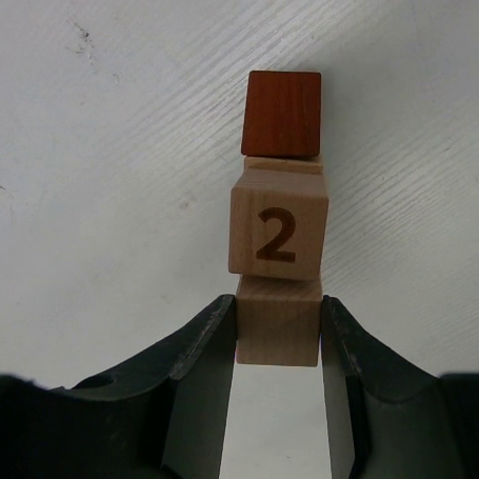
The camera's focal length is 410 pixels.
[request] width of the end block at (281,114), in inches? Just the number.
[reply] 1.1
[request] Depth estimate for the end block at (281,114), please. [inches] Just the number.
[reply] 6.2
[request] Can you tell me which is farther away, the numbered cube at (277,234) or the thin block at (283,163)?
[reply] thin block
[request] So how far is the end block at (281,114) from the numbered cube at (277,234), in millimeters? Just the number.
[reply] 55
